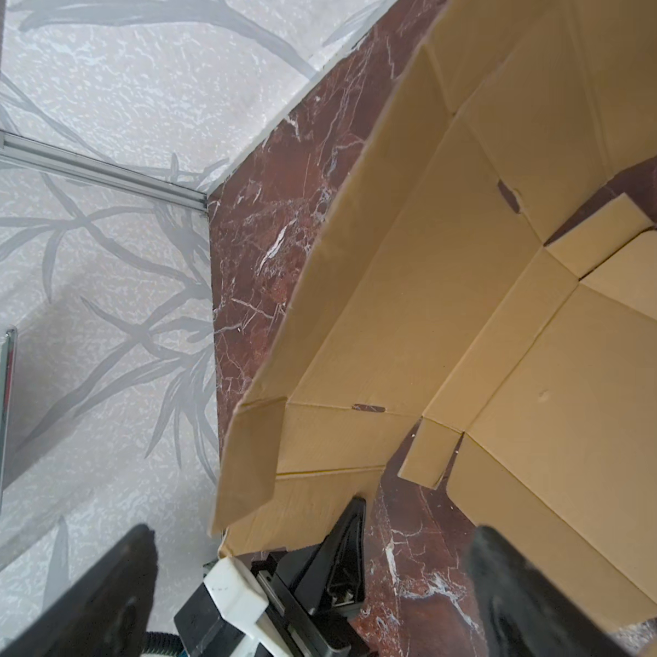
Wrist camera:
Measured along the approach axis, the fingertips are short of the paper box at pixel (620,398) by 152 mm.
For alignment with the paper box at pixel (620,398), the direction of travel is right.
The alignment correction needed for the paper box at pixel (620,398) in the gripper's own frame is 218 mm right and 67 mm down.
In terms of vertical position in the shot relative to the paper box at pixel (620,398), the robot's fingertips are further down.
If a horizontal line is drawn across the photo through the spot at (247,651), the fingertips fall above it.
